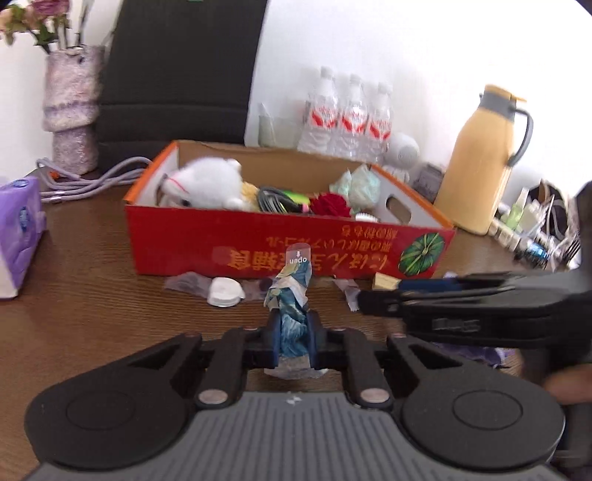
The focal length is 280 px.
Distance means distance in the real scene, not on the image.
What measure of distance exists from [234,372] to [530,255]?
64.7cm

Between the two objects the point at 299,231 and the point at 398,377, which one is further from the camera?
the point at 299,231

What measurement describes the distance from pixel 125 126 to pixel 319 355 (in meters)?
0.446

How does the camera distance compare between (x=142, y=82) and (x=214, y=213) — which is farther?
(x=142, y=82)

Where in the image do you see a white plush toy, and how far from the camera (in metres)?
(207, 183), 0.191 metres

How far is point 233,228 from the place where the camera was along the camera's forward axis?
0.210 meters

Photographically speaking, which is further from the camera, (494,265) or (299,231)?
(494,265)

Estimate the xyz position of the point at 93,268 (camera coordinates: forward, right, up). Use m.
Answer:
(0.210, -0.189, -0.020)

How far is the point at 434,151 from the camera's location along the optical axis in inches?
24.23

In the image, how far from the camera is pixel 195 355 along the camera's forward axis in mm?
82

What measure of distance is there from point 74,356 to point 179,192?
14.4cm

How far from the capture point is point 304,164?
1.391ft

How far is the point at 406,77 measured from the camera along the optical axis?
1.628 ft

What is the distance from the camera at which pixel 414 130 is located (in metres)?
0.573

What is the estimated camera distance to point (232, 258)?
0.228m

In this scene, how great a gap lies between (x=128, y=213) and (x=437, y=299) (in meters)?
0.218

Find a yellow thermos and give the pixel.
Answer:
(477, 159)

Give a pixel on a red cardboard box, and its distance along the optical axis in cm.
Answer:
(259,240), 22.3 cm

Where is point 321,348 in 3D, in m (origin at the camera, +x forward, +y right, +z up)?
(0.095, 0.010, -0.036)

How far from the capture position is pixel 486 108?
1.297 ft
